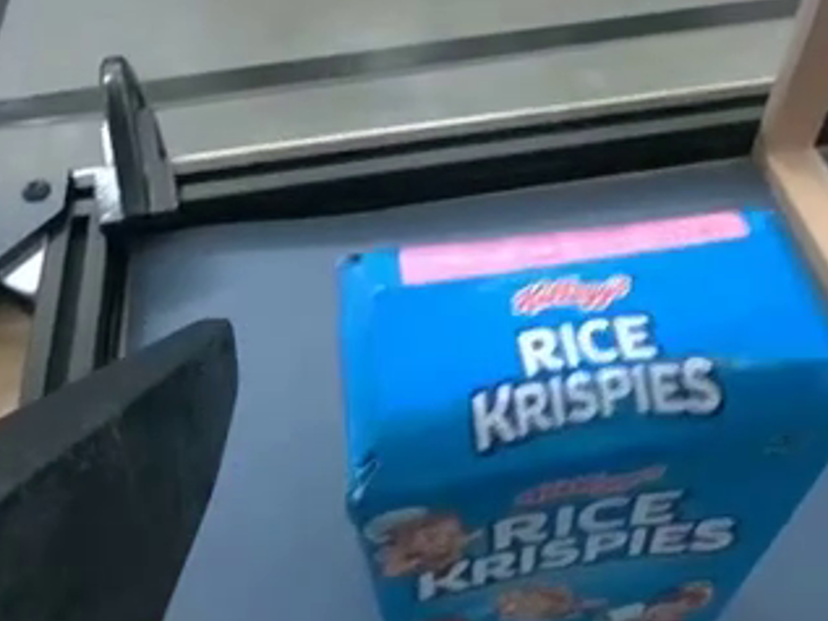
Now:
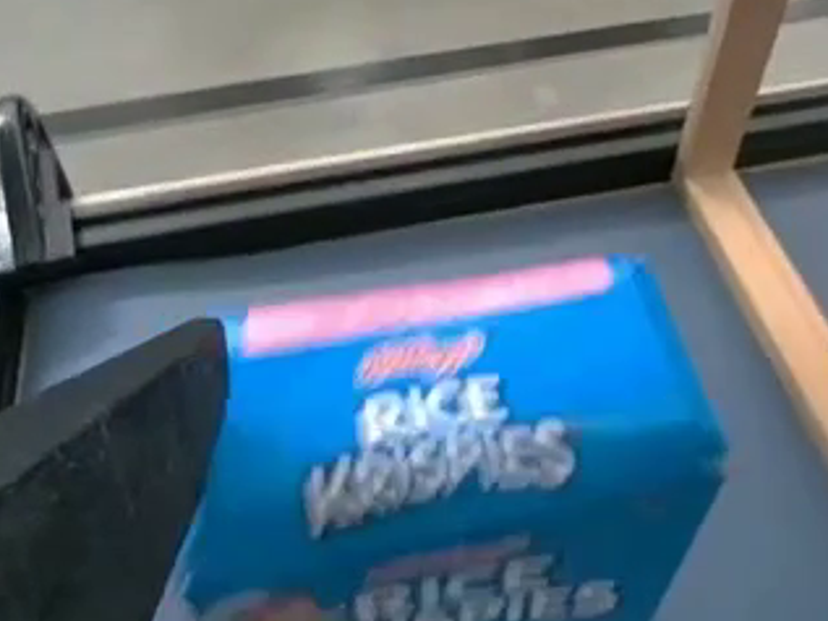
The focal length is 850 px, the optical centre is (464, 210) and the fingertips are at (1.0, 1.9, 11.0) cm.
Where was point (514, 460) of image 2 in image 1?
[662, 394]
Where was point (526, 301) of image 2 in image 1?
[669, 245]
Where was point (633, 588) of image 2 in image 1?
[748, 528]
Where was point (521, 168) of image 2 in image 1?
[605, 137]
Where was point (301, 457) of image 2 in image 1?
[465, 381]
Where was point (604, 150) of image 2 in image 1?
[684, 123]
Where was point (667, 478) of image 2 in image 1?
[806, 414]
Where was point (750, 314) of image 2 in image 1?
out of view
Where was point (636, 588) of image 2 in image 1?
[751, 528]
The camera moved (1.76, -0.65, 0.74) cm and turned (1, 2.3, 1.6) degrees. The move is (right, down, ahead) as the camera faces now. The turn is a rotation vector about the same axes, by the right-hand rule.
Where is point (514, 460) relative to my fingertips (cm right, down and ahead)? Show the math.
In image 1: (662, 394)
Lens distortion: small
Corrected for the turn = (662, 394) rotated by (-1, -2.3, -1.6) degrees = (632, 403)
Shift in x = 632 - 514 = 118 px
Pixels from centre = 632 - 464 = 168 px
Depth = (focal length × move right - pixels from centre × move ahead) / shift = (850 × 1.76 - 168 × 0.74) / 118 = (1496 - 124.32) / 118 = 1371.68 / 118 = 11.6 cm
Right of the camera = (x - centre x) × depth / focal length = (514 - 464) × 11.6 / 850 = 0.7 cm
Down from the camera = (y - centre y) × depth / focal length = (460 - 210) × 11.6 / 850 = 3.4 cm
From the fingertips = (right, down, depth) - fingertips = (0.7, 3.4, 11.6) - (1.0, 1.9, 11.0) = (-0.3, 1.5, 0.6) cm
Between the fingers? maybe
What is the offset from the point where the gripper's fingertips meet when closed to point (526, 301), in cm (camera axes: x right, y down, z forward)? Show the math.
In image 1: (669, 245)
Lens distortion: small
Corrected for the turn = (669, 245) rotated by (-1, -2.3, -1.6) degrees = (634, 254)
Shift in x = 634 - 526 = 108 px
Pixels from centre = 634 - 464 = 170 px
Depth = (focal length × move right - pixels from centre × move ahead) / shift = (850 × 1.76 - 170 × 0.74) / 108 = (1496 - 125.8) / 108 = 1370.2 / 108 = 12.7 cm
Right of the camera = (x - centre x) × depth / focal length = (526 - 464) × 12.7 / 850 = 0.9 cm
Down from the camera = (y - centre y) × depth / focal length = (301 - 210) × 12.7 / 850 = 1.4 cm
From the fingertips = (right, down, depth) - fingertips = (0.9, 1.4, 12.7) - (1.0, 1.9, 11.0) = (-0.1, -0.5, 1.7) cm
Between the fingers? no
